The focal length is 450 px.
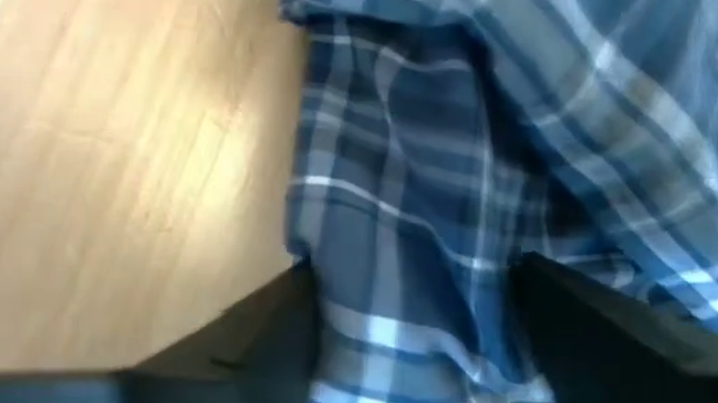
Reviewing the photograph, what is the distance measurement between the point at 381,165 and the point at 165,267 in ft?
0.17

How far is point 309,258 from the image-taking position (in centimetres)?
9.8

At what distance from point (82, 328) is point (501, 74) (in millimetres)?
98

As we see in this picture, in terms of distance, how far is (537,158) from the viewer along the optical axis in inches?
3.87

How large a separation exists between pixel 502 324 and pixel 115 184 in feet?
0.28

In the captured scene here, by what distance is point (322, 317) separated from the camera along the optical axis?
0.09 m

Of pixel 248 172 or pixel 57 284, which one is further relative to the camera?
pixel 248 172

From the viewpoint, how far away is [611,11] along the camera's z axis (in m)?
0.09

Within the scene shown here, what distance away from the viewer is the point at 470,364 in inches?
3.78

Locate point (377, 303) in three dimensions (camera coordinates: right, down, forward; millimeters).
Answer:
(4, 22, 94)

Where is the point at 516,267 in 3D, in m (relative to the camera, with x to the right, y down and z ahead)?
(0.037, 0.016, 0.103)

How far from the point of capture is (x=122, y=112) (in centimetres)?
9.3

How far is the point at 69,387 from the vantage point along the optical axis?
0.04m

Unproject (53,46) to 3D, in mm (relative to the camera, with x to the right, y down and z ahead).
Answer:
(-58, -29, 86)

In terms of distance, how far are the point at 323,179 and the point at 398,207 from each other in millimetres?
17

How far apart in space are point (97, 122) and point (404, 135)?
0.203ft

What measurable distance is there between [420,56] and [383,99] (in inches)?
0.48

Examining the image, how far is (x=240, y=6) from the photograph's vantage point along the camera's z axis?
0.347 feet

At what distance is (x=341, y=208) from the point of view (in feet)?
0.32
